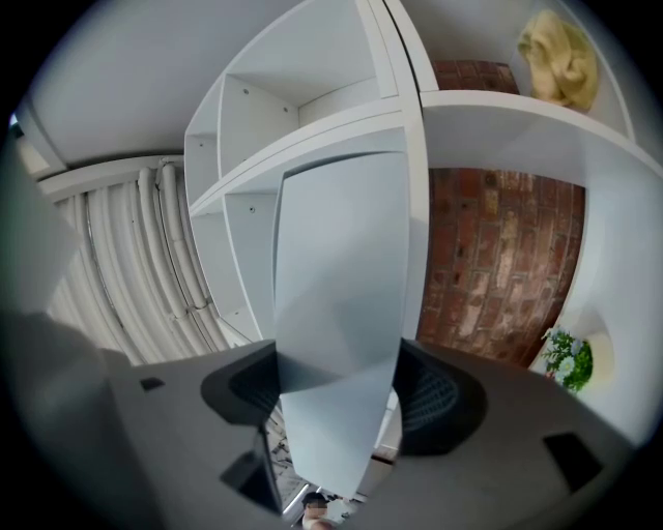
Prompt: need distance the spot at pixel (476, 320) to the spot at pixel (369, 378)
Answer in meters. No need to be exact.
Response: 0.52 meters

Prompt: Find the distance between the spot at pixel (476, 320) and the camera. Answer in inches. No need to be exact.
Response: 14 inches

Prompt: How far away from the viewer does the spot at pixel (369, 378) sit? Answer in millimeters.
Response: 61 millimeters

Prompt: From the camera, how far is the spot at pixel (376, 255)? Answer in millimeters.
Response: 61 millimeters

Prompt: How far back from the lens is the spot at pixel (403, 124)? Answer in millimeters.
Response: 95 millimeters

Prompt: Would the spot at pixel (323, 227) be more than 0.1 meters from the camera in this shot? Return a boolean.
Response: False

